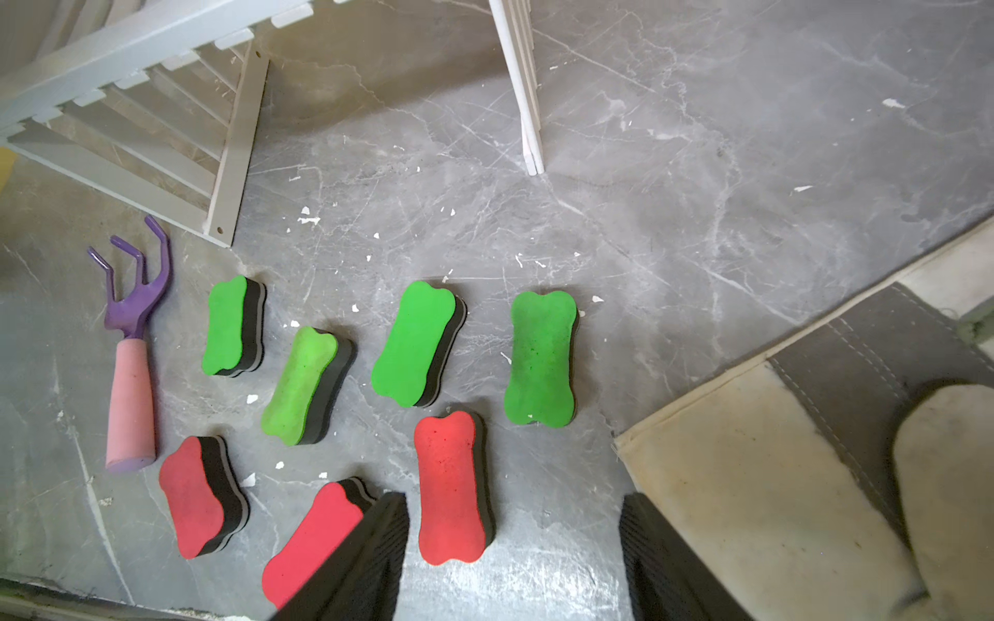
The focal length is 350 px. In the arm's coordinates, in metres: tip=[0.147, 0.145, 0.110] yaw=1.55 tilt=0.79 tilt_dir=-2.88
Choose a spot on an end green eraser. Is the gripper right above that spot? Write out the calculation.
End green eraser: pixel (233, 354)
Where the gripper would land: (561, 466)
Gap right in the image ≈ -0.238 m
Gap up in the image ≈ 0.065 m
Image right, in the arm's axes = (cos(yaw), sin(yaw)) = (cos(1.55), sin(1.55)) = (0.021, 1.000)
Image up, in the arm's axes = (-sin(yaw), cos(yaw)) = (-1.000, 0.021)
Move = gap right × image right + gap up × image up = -0.238 × (0.021, 1.000) + 0.065 × (-1.000, 0.021) = (-0.070, -0.237) m
Goal = tip + move = (0.147, 0.145) + (-0.070, -0.237) = (0.077, -0.092) m
Length of the move = √((-0.070)² + (-0.237)²) = 0.247 m
Lined up (within 0.02 m)? 0.247 ≥ 0.02, so no
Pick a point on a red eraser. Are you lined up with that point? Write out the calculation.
Red eraser: pixel (457, 522)
Where the gripper would land: (561, 466)
Gap right in the image ≈ -0.054 m
Gap up in the image ≈ -0.026 m
Image right, in the arm's axes = (cos(yaw), sin(yaw)) = (cos(1.55), sin(1.55)) = (0.021, 1.000)
Image up, in the arm's axes = (-sin(yaw), cos(yaw)) = (-1.000, 0.021)
Move = gap right × image right + gap up × image up = -0.054 × (0.021, 1.000) + (-0.026) × (-1.000, 0.021) = (0.025, -0.055) m
Goal = tip + move = (0.147, 0.145) + (0.025, -0.055) = (0.172, 0.090) m
Length of the move = √(0.025² + (-0.055)²) = 0.060 m
Lined up (within 0.02 m)? 0.060 ≥ 0.02, so no
